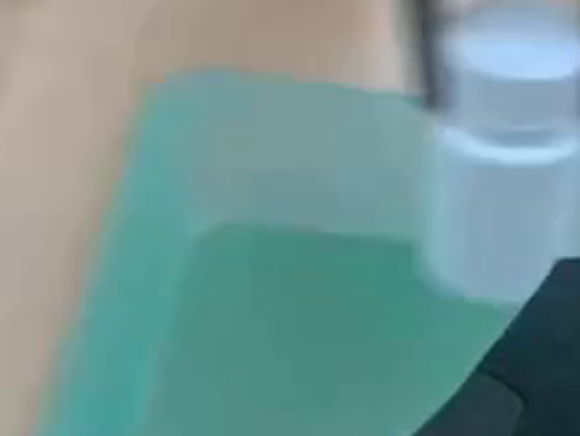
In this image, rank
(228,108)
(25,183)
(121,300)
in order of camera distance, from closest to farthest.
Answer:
1. (121,300)
2. (228,108)
3. (25,183)

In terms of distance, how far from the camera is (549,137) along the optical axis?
0.608 ft

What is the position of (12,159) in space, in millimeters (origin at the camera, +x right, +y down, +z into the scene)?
(-98, -22, 352)

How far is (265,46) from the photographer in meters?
0.396

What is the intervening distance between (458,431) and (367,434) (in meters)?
0.223

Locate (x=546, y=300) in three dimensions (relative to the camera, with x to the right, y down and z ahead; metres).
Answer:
(0.027, 0.009, 0.091)

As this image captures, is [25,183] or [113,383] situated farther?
[25,183]

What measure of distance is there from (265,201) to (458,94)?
0.146 metres

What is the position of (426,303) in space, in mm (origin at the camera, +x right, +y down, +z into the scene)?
(49, 31, 312)

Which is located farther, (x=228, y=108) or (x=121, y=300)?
(x=228, y=108)

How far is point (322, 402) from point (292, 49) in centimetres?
17.1

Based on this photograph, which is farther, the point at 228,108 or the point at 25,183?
the point at 25,183

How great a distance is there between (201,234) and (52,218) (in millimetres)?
52

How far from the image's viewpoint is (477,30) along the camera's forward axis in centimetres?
18.7

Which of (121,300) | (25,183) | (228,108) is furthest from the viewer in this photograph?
(25,183)

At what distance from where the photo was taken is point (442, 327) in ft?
1.006

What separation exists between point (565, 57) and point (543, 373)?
123 mm

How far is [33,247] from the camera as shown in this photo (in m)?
0.327

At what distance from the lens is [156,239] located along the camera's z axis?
0.969 feet

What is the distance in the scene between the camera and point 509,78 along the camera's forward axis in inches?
6.98

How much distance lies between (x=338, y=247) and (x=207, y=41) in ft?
0.405

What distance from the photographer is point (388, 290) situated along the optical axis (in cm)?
31.6

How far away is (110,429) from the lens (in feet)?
0.906
